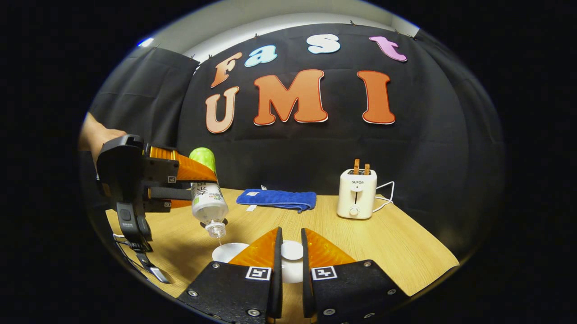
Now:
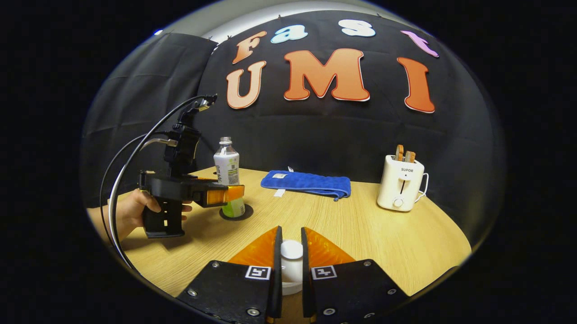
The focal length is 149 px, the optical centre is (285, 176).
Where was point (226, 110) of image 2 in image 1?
[206, 134]
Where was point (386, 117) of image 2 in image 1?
[345, 134]
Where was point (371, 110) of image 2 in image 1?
[330, 128]
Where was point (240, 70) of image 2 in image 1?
[217, 95]
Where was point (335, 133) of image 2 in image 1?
[299, 153]
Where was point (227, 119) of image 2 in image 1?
[207, 143]
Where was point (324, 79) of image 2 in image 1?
[287, 104]
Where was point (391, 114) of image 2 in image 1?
[351, 130]
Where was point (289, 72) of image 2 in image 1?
[257, 98]
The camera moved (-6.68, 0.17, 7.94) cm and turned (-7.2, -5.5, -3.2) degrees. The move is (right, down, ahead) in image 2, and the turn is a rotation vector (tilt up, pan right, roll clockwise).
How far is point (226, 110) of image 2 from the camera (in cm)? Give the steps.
Match in image 1: (206, 134)
Lens distortion: too large to triangulate
Estimated depth ≈ 71.7 cm
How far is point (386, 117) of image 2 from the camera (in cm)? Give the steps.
Match in image 1: (345, 134)
Lens distortion: too large to triangulate
Estimated depth ≈ 43.3 cm
